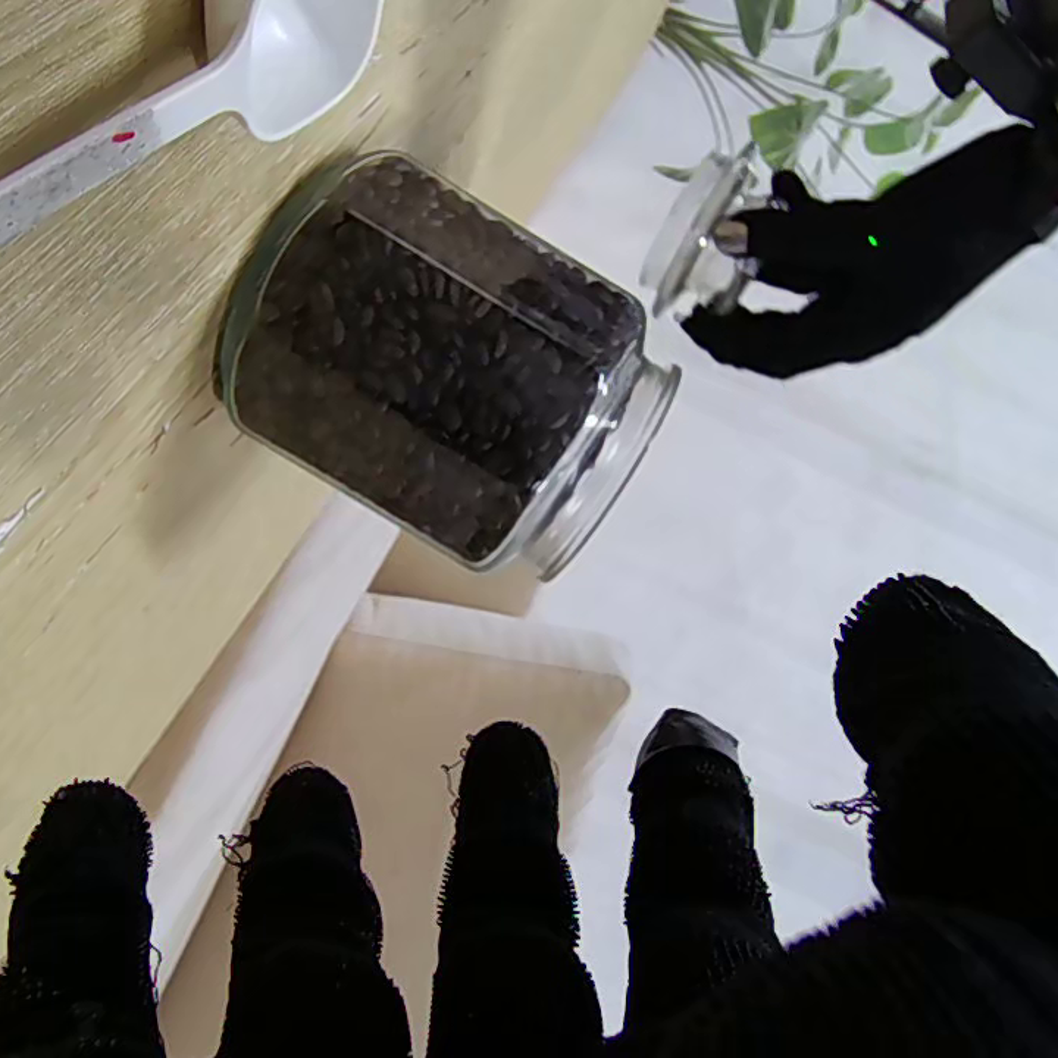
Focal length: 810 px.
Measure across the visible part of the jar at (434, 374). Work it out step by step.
Real size ≈ 10.9 cm
Edge pixels: (358, 499), (523, 228)
Size in the image = √((523 - 358)² + (499 - 228)²) = 317 px
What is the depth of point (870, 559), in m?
0.700
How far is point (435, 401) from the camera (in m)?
0.254
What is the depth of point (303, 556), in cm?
61.9
